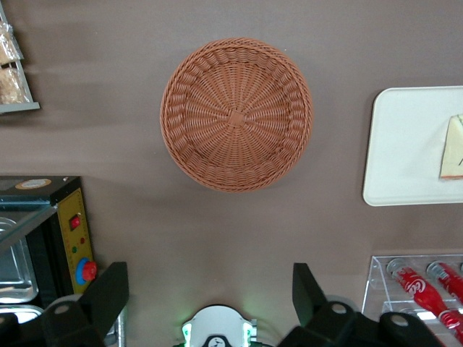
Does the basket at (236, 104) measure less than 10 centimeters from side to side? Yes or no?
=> No.
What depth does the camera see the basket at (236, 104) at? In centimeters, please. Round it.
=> 57 centimeters.
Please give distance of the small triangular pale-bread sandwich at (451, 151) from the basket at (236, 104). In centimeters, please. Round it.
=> 49 centimeters.
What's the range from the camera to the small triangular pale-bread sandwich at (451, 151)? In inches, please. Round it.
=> 25 inches.
